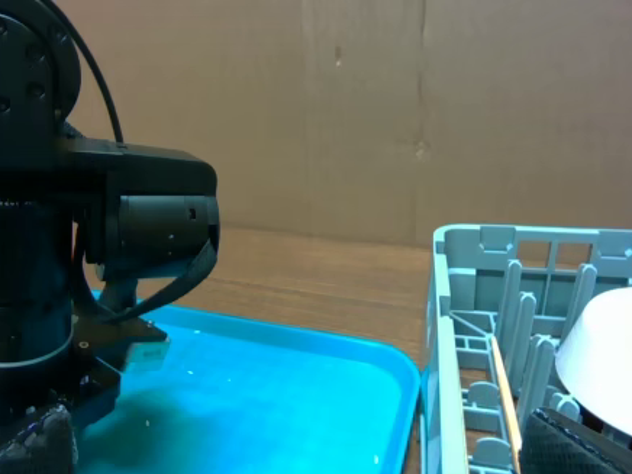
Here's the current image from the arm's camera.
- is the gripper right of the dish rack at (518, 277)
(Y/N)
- N
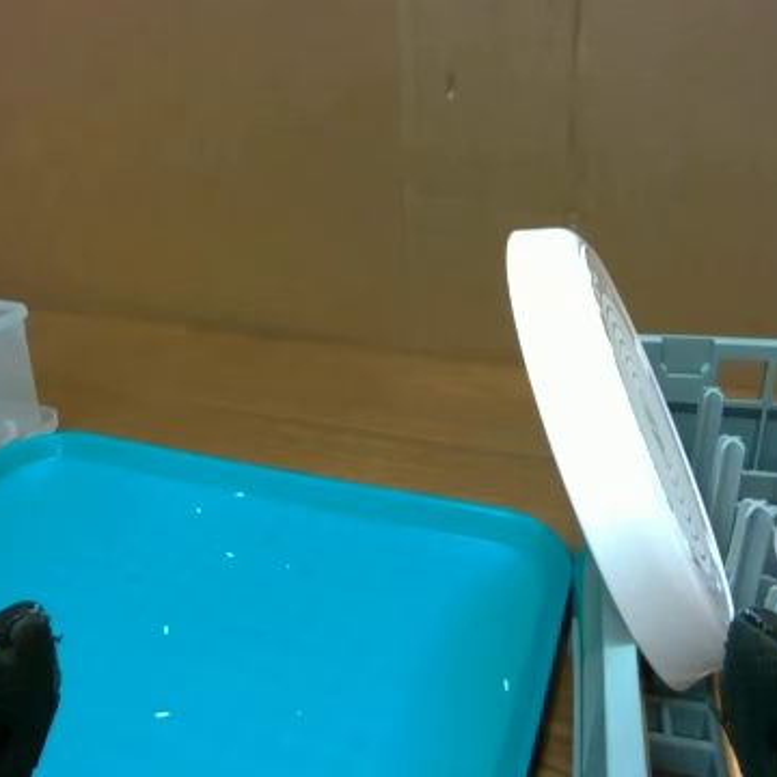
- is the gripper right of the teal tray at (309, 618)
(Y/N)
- Y
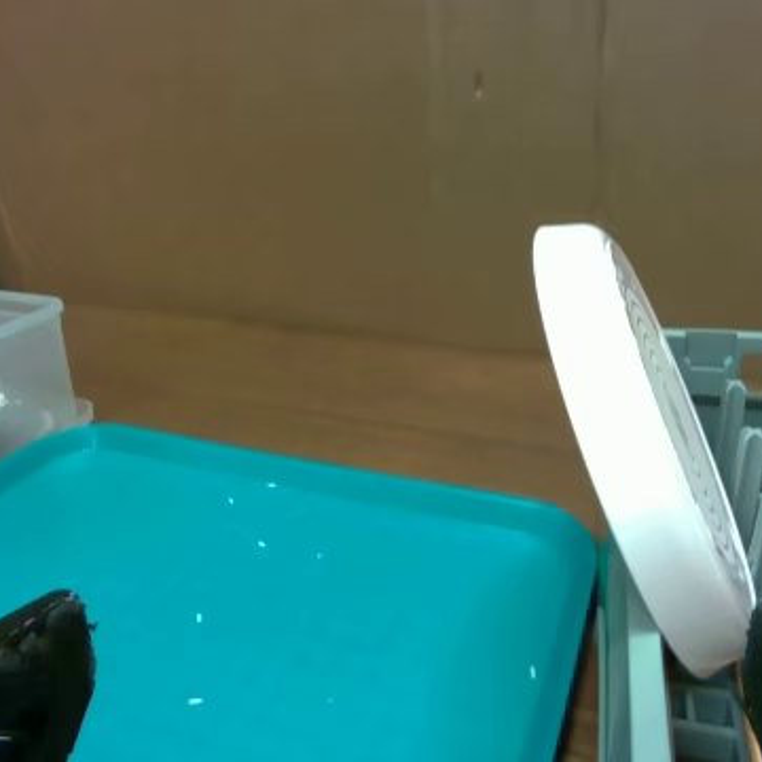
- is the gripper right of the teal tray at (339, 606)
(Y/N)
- Y
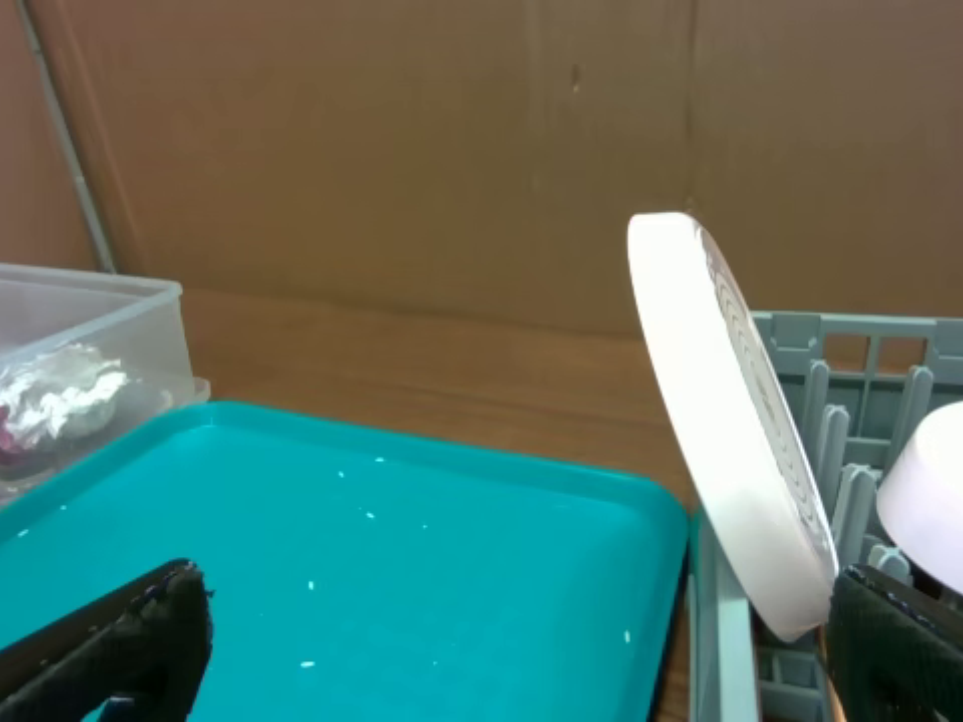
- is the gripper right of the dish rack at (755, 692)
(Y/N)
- N
